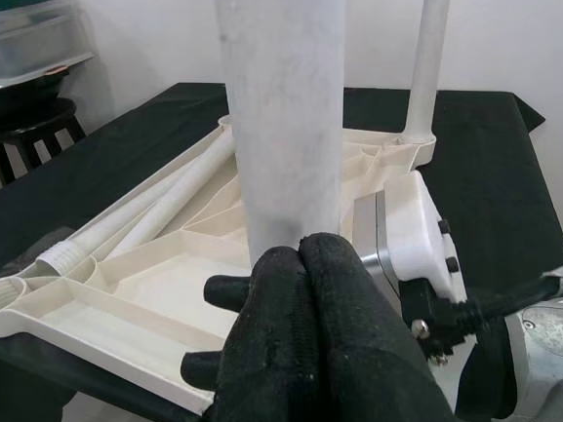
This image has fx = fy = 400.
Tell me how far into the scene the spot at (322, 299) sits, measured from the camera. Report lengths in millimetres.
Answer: I'd estimate 70 millimetres.
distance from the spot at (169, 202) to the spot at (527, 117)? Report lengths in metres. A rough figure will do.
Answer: Estimated: 0.73 metres.
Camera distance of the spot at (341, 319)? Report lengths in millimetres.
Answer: Its depth is about 63 millimetres.
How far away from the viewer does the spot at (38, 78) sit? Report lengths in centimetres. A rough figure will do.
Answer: It's about 91 centimetres away.
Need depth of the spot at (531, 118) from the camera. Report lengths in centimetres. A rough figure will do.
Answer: Somewhere near 81 centimetres.
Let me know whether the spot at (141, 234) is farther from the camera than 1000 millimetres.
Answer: no
